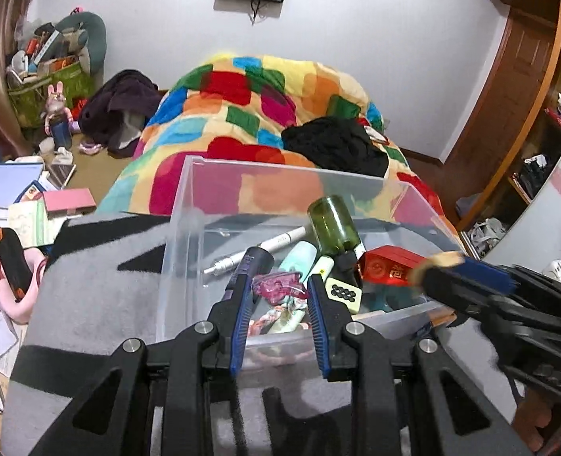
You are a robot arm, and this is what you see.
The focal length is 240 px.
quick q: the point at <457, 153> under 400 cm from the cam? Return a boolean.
true
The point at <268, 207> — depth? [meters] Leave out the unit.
0.249
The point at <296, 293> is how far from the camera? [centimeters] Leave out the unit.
12.1
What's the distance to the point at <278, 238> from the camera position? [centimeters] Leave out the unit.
23.5
